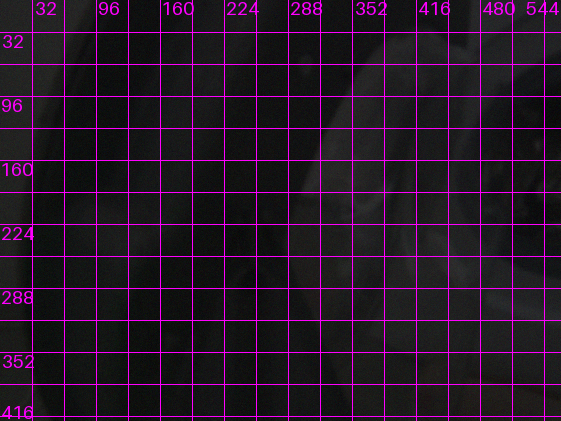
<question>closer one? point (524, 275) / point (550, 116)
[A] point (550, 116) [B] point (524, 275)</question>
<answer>A</answer>
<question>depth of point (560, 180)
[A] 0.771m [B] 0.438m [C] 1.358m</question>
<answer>B</answer>
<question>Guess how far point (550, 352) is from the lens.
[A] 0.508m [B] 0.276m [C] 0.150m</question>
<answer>A</answer>
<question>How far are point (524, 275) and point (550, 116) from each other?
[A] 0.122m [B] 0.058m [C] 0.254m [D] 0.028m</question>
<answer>C</answer>
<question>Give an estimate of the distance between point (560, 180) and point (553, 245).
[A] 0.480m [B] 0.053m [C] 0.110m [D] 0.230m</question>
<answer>C</answer>
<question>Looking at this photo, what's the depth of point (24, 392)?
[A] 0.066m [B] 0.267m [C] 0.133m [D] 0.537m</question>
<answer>D</answer>
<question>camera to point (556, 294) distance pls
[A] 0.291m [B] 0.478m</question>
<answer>B</answer>
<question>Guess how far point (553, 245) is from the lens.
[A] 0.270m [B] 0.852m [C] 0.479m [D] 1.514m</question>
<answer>C</answer>
